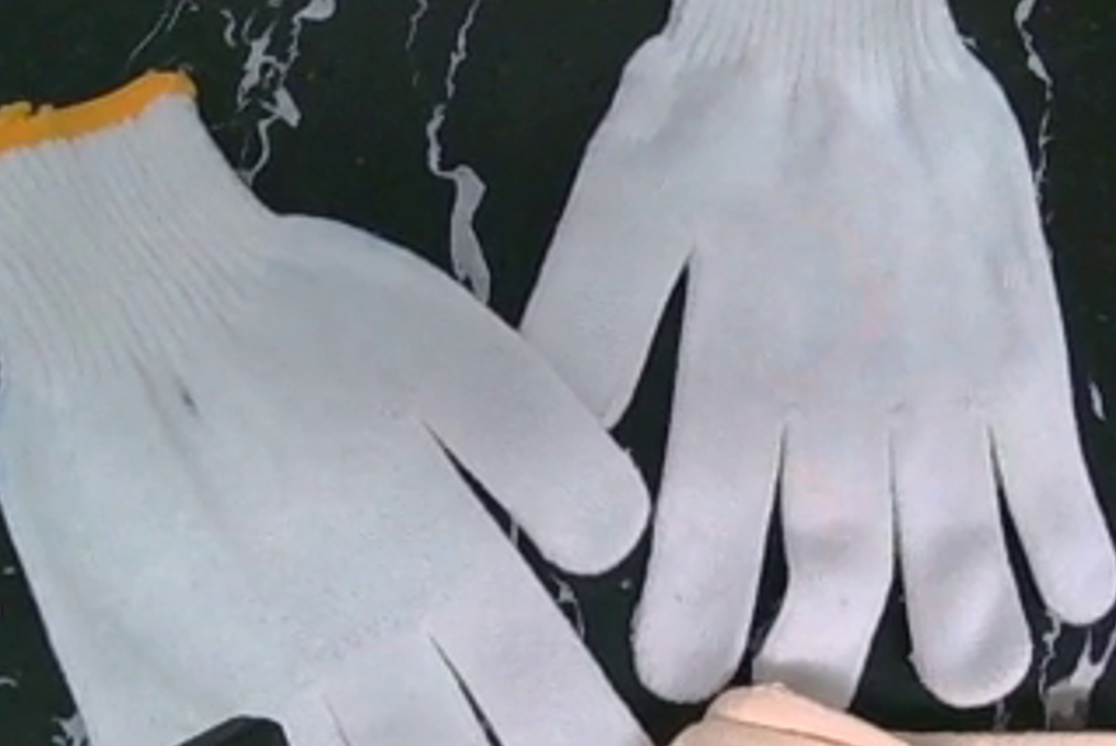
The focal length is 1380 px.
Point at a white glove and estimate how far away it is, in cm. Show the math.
Pixel: (813, 155)
Edges: (545, 350), (1043, 239)
Span in the image = √((1043 - 545)² + (350 - 239)²) = 510 px
Actual span ≈ 13.0 cm
Depth = focal length × actual span / span in the image = 1380 × 13.0 / 510 = 35.2 cm
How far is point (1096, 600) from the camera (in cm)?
35.1
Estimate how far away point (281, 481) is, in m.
0.314
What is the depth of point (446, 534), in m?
0.321
